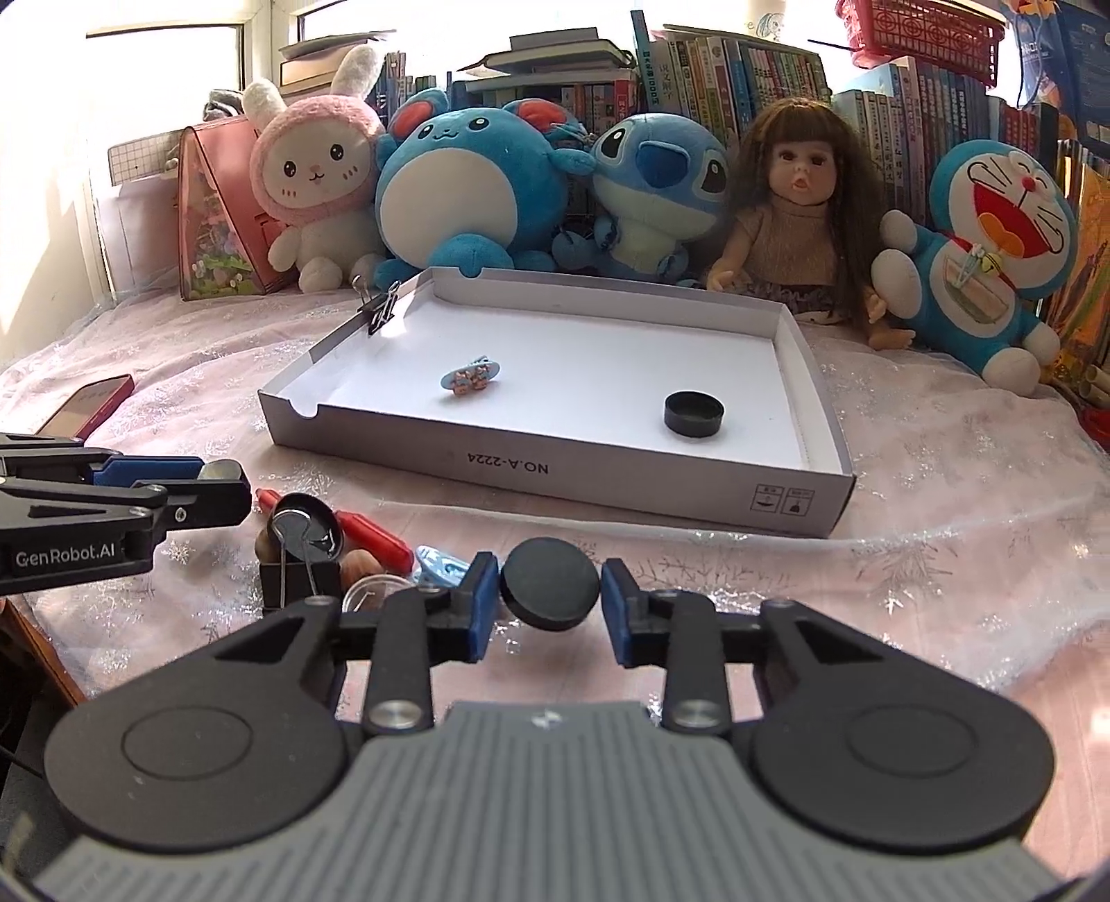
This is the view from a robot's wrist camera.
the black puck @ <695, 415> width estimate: 3 cm
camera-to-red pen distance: 19 cm
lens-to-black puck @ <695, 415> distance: 28 cm
